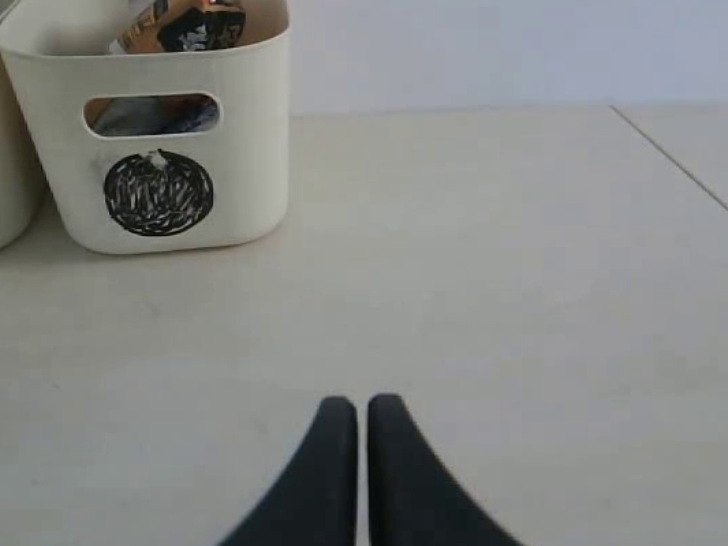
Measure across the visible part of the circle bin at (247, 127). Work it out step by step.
Actual span ≈ 15.9 cm
Edge pixels: (21, 109), (288, 109)
Span in pixels = 288 - 21 = 267 px
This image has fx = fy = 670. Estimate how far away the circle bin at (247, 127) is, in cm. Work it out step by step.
Depth = focal length · actual span / span in pixels = 670 · 15.9 / 267 = 39.9 cm
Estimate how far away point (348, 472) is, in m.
0.091
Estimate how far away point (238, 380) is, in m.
0.373
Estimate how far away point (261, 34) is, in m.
0.564
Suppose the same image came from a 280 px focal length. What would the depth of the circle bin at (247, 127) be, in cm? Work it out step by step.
Depth = focal length · actual span / span in pixels = 280 · 15.9 / 267 = 16.7 cm
